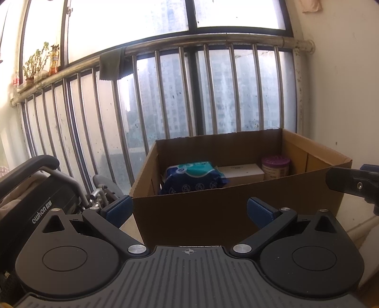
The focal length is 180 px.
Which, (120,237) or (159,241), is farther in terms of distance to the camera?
(159,241)

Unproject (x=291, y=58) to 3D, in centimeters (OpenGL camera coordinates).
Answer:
(55.2, 50.7, -66.8)

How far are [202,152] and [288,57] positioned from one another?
75.2 cm

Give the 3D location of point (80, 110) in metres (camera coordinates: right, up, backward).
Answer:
(-0.640, 0.284, -0.916)

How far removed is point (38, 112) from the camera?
0.841 metres

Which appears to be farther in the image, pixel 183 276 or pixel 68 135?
pixel 68 135

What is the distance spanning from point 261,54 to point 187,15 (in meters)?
0.447

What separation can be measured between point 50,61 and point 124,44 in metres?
0.495

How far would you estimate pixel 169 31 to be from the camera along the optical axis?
29.77 inches

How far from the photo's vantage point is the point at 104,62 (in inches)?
29.07

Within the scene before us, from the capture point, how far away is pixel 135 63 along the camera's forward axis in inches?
31.50

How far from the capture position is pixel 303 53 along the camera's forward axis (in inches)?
24.76

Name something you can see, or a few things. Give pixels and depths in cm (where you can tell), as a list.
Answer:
- purple-lidded jar (276, 167)
- cloth (111, 64): 73.9 cm
- wheelchair (36, 189): 28.8 cm
- white carton (241, 171)
- metal railing (186, 95): 85.2 cm
- open cardboard box (213, 213): 16.8 cm

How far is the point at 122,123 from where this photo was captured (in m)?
0.923

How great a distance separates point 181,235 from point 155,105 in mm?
815

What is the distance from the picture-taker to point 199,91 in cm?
84.4

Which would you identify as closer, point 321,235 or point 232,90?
point 321,235

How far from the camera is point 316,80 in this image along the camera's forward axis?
0.632m
